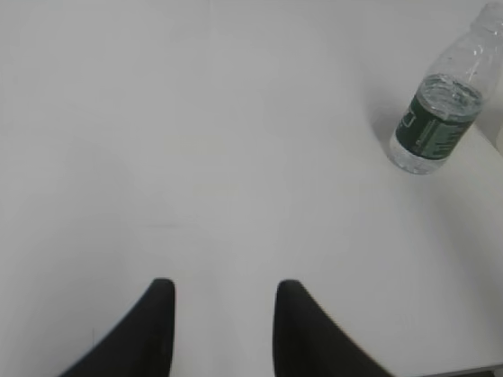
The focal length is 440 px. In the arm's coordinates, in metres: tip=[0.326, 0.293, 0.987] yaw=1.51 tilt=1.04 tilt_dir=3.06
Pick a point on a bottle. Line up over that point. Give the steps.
Bottle: pixel (437, 117)
Spot straight below the gripper: below the image
Error right in the image ≈ 0.197 m
Error up in the image ≈ 0.251 m
Image right, in the arm's axes = (cos(yaw), sin(yaw)) = (cos(1.51), sin(1.51)) = (0.061, 0.998)
Image up, in the arm's axes = (-sin(yaw), cos(yaw)) = (-0.998, 0.061)
Move = error right * image right + error up * image up = 0.197 * (0.061, 0.998) + 0.251 * (-0.998, 0.061) = (-0.238, 0.212) m
New position = tip + move = (0.326, 0.293) + (-0.238, 0.212) = (0.088, 0.505) m
Length of the move = sqrt((-0.238)^2 + 0.212^2) = 0.319 m
Lined up before moving (within 0.02 m)? 0.319 >= 0.02, so no
